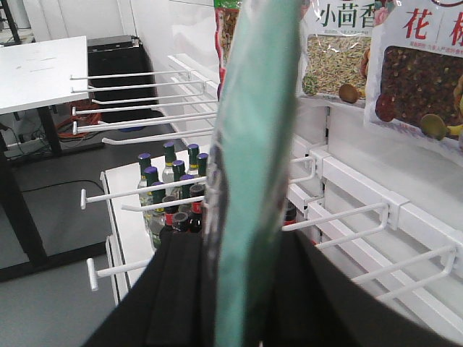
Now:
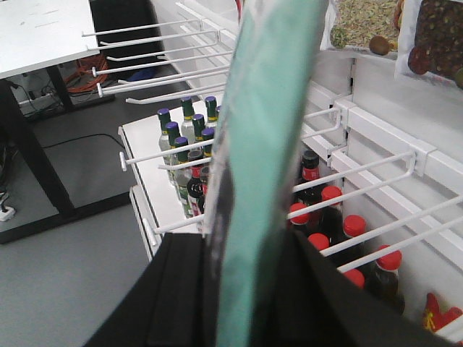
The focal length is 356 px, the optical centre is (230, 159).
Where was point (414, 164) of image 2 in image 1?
[387, 216]
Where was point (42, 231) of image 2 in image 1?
[8, 279]
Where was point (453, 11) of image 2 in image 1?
[416, 59]
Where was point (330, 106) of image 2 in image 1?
[306, 155]
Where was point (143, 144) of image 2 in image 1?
[123, 190]
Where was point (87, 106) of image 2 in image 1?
[76, 152]
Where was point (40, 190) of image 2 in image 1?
[14, 235]
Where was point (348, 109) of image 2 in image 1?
[322, 159]
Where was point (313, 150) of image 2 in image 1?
[290, 200]
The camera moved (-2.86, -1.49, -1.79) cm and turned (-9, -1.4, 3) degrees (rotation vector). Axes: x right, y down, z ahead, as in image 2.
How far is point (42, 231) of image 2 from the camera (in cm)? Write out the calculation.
Match in image 1: (8, 279)
Lens distortion: small
Corrected for the turn = (8, 279) rotated by (9, 1.4, -3) degrees = (33, 229)
Shift in x = 33 − 42 = -9 px, too small to triangulate
Depth by eye ≈ 166.7 cm
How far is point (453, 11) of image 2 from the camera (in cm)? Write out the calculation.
Match in image 1: (416, 59)
Lens distortion: small
Corrected for the turn = (416, 59) rotated by (9, 1.4, -3) degrees = (432, -17)
Shift in y = -17 − 11 = -28 px
Pixels from centre = -17 − 159 = -176 px
Depth = (focal length × move down − pixels from centre × move ahead) ÷ shift = (356 × (-1.49) − (-176) × (-1.79)) ÷ (-28) = (-530.44 − 315.04) ÷ (-28) = -845.48 ÷ (-28) = 30.2 cm
